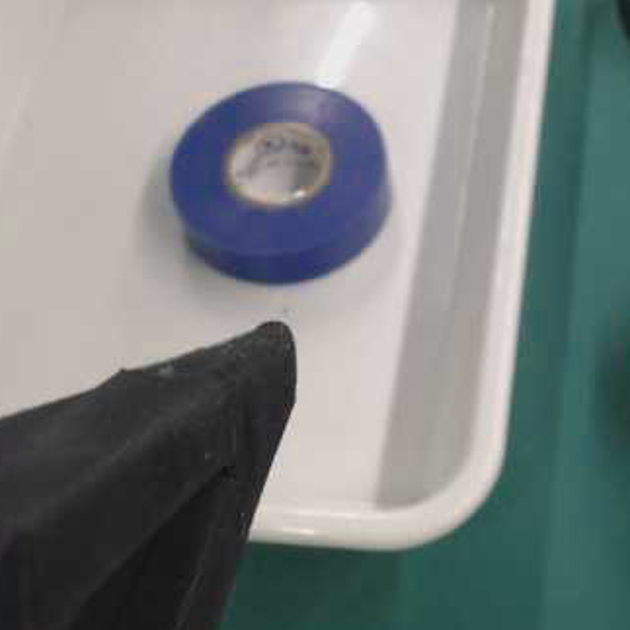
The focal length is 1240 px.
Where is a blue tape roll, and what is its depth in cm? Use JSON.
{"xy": [279, 188], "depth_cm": 42.6}
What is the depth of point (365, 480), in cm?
38.4
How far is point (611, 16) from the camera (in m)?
0.488
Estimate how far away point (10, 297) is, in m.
0.425
